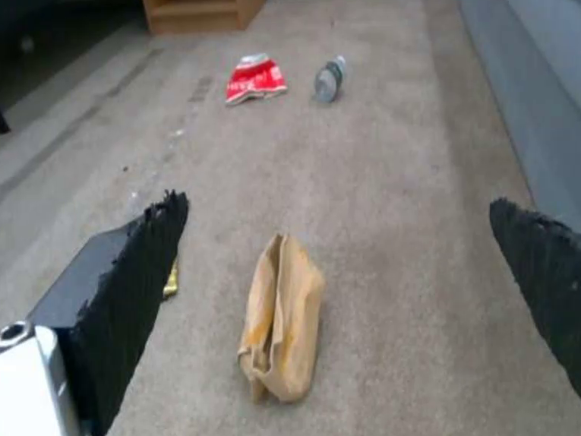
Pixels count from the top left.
I'd like the distance from the camera to the red packet located at (254, 77). Round it.
101 cm.
Based on this photo, what's the distance between the red packet located at (254, 77) and the bottle located at (329, 77)? Round it.
22 cm.
The point at (228, 62) closer than the bottle located at (329, 77)? (Y/N)
N.
What distance separates the paper bag located at (281, 317) from the point at (434, 364)? Round it.
19 cm.
